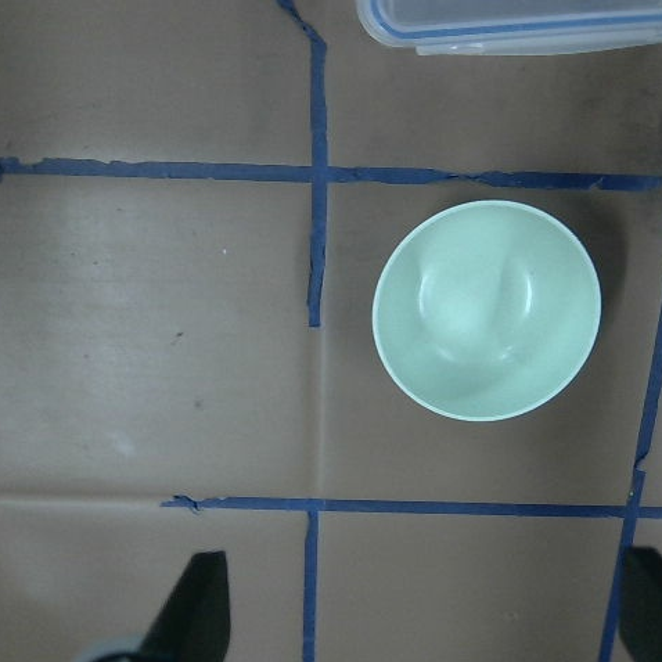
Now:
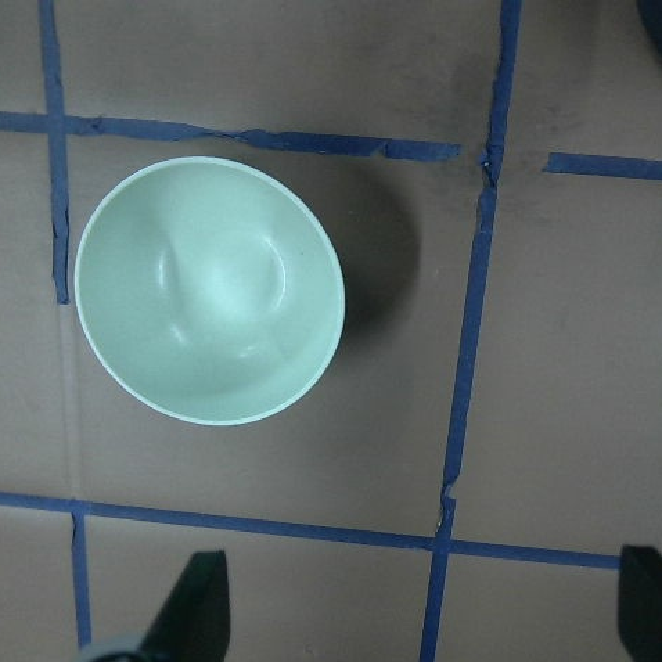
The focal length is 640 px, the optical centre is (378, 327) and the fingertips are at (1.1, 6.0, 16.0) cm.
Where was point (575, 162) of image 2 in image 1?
out of view
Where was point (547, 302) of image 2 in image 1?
out of view
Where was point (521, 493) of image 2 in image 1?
out of view
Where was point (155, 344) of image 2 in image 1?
[417, 356]
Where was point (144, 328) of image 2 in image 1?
[409, 344]
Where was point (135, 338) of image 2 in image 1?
[402, 350]
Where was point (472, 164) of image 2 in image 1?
out of view
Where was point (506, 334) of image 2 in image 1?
out of view
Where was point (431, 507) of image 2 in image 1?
[624, 480]
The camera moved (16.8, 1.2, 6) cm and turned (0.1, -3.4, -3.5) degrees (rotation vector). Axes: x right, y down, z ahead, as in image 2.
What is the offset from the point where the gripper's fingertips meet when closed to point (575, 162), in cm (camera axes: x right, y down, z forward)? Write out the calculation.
In image 1: out of view, so can't triangulate
Depth ≈ 33.5 cm
Right of the camera = (x − centre x) × depth ÷ focal length = (575 − 378) × 33.5 ÷ 640 = 10.3 cm
Down from the camera = (y − centre y) × depth ÷ focal length = (162 − 327) × 33.5 ÷ 640 = -8.6 cm
From the fingertips = (right, down, depth) − fingertips = (10.3, -8.6, 33.5) − (1.1, 6.0, 16.0) = (9.2, -14.6, 17.5) cm
Between the fingers? no
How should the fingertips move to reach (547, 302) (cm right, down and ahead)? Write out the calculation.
In image 1: out of view, so can't triangulate
Depth ≈ 35.8 cm
Right of the camera = (x − centre x) × depth ÷ focal length = (547 − 378) × 35.8 ÷ 640 = 9.5 cm
Down from the camera = (y − centre y) × depth ÷ focal length = (302 − 327) × 35.8 ÷ 640 = -1.4 cm
From the fingertips = (right, down, depth) − fingertips = (9.5, -1.4, 35.8) − (1.1, 6.0, 16.0) = (8.4, -7.4, 19.8) cm
Between the fingers? no
